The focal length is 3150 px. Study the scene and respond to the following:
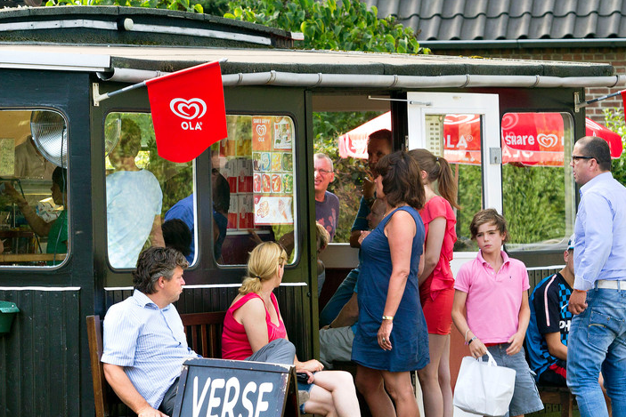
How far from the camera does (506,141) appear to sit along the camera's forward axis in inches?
794

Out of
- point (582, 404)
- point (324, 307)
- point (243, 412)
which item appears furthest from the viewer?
point (324, 307)

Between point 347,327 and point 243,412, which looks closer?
point 243,412

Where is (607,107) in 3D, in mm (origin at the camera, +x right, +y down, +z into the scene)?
(3192, -1099, 34140)

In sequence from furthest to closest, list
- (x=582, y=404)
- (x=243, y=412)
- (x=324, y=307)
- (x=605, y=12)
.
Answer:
(x=605, y=12) → (x=324, y=307) → (x=582, y=404) → (x=243, y=412)

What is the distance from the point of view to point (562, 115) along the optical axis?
20.7 metres

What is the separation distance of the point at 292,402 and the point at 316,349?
3.93 meters

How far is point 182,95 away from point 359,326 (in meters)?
2.27

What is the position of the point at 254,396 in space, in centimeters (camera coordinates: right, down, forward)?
(-27, 85, 1423)

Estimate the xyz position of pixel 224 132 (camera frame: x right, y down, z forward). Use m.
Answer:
(-0.45, -0.38, 15.97)

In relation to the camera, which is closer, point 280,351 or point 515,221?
point 280,351

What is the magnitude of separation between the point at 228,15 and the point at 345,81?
952 cm

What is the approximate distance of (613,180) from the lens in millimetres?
17755

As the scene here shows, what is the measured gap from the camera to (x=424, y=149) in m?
18.6

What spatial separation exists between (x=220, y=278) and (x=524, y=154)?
349cm

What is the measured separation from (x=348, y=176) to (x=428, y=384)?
37.3ft

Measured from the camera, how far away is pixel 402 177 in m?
17.4

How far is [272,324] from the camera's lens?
16.4 meters

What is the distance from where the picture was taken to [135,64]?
16.5 m

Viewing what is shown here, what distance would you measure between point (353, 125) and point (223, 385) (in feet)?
49.2

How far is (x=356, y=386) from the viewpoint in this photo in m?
18.9

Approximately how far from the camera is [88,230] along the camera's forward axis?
53.7ft

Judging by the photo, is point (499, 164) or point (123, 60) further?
point (499, 164)
